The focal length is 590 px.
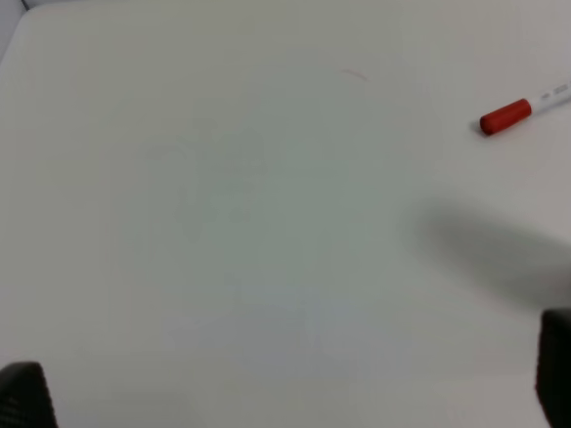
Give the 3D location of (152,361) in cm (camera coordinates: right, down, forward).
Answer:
(-8.8, 9.7, 39.5)

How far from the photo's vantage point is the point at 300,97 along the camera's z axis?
53.7cm

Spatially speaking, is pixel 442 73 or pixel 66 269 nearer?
pixel 66 269

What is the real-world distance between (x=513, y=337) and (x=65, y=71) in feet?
1.56

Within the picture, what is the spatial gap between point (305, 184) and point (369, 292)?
0.359ft

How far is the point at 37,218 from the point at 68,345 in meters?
0.12

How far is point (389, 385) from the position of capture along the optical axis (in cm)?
36.9

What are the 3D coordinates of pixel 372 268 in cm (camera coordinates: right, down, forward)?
(6.1, 3.8, 42.0)

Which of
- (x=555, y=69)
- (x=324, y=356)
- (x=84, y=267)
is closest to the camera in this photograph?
(x=324, y=356)

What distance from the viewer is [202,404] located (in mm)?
373

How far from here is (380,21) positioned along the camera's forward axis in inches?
23.26

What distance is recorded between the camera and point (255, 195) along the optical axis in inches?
18.56

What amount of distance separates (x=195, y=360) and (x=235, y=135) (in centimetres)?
20.6

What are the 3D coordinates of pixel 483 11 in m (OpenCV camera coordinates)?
(0.193, -0.198, 0.583)

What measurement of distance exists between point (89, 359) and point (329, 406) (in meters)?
0.16

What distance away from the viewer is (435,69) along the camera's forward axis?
1.770 ft

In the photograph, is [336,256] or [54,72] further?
[54,72]

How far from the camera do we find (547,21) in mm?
564

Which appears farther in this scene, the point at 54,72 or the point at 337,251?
the point at 54,72

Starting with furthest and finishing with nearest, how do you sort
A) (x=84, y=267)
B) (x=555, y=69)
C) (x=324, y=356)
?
(x=555, y=69) > (x=84, y=267) > (x=324, y=356)

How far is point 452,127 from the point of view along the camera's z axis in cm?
49.5

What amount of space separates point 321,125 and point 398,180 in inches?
3.51

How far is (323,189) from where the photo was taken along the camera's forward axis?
468 mm
